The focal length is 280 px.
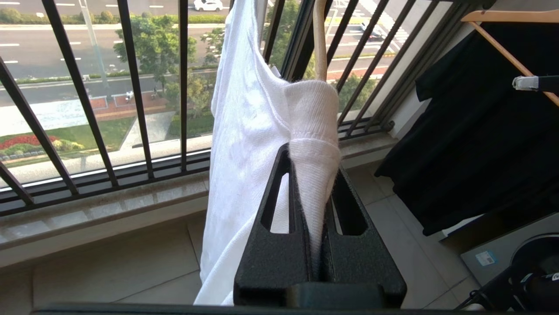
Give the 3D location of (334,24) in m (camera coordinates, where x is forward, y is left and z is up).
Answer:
(1.040, -0.203, 0.503)

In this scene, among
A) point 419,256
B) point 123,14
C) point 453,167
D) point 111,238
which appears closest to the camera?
point 123,14

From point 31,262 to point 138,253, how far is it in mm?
367

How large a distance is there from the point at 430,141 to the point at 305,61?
19.67 inches

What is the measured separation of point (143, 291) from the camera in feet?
3.671

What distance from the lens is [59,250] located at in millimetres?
1046

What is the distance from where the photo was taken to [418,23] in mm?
1209

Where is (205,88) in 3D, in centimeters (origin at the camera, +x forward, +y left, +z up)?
(99.7, 26.1, 25.7)

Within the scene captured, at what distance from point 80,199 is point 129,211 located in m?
0.170

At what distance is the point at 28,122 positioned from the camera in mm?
787

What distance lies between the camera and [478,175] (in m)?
0.861

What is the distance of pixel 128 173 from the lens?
1078 mm

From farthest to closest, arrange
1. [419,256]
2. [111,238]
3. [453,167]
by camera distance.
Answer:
[419,256]
[111,238]
[453,167]

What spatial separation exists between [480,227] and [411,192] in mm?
913

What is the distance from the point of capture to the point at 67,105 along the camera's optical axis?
2.694ft

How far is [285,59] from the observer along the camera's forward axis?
3.328 ft

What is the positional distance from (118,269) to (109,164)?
460mm

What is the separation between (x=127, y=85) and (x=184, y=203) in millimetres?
547

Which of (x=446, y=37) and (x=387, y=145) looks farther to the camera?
(x=387, y=145)

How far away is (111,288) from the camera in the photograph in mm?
1091

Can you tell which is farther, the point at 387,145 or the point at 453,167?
the point at 387,145

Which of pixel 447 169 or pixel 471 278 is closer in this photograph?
pixel 447 169

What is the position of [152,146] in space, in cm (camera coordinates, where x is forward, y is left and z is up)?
(108.4, 49.0, 5.5)
